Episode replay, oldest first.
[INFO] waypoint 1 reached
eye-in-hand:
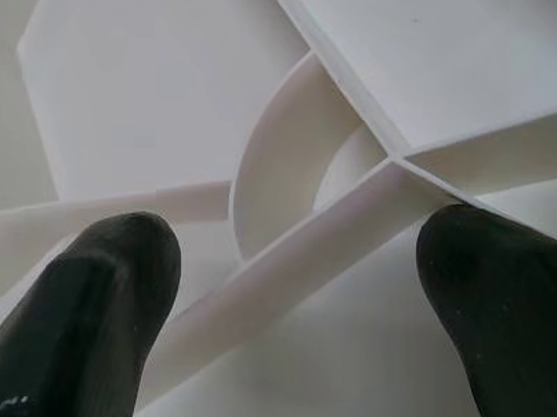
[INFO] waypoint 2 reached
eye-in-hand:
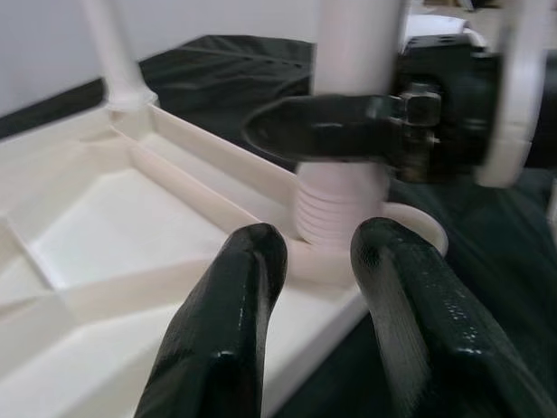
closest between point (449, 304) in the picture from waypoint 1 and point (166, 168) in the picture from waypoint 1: Point (449, 304) in the picture from waypoint 1
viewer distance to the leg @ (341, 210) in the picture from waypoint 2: 18 centimetres
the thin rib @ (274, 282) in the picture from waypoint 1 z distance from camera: 12 centimetres
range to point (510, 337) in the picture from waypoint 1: 8 centimetres
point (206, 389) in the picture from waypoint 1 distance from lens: 13 centimetres
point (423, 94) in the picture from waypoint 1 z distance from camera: 12 centimetres
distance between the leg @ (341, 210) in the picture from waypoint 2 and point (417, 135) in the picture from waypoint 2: 6 centimetres
